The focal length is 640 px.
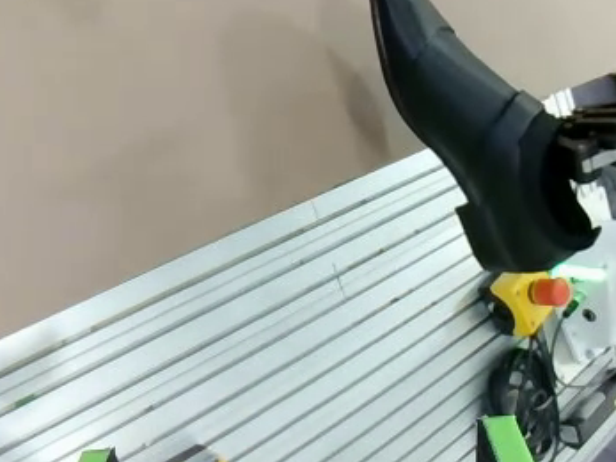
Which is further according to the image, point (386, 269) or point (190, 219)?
point (386, 269)

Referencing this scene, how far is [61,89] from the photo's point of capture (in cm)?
40.8

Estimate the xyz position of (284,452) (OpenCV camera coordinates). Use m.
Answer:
(-0.024, 0.232, 0.653)

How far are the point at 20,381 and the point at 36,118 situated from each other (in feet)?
0.800

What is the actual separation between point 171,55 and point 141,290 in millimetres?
226

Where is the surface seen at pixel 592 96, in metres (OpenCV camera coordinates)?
(1.118, -0.538, 2.349)

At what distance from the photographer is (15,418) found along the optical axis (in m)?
0.505

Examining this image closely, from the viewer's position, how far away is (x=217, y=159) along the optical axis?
18.55 inches

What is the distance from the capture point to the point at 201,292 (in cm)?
61.0

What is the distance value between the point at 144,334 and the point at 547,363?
1.862 feet

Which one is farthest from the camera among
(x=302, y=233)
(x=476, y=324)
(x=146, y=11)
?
(x=476, y=324)

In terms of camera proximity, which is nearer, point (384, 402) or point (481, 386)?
point (384, 402)

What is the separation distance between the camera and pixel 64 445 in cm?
52.7

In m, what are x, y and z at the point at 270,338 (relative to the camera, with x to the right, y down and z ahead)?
(-0.038, 0.109, 0.648)

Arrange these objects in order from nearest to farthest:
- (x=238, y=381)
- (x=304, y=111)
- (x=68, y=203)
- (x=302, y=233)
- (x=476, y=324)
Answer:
(x=68, y=203), (x=304, y=111), (x=238, y=381), (x=302, y=233), (x=476, y=324)

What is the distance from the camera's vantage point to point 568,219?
482mm

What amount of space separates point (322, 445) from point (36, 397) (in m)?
0.314

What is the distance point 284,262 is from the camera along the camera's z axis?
2.166ft

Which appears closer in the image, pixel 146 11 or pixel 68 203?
pixel 68 203

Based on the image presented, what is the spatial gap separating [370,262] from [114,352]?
30.2 centimetres

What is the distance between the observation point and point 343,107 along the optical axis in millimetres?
538

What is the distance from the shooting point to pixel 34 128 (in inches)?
15.63

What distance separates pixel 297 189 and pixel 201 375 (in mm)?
217
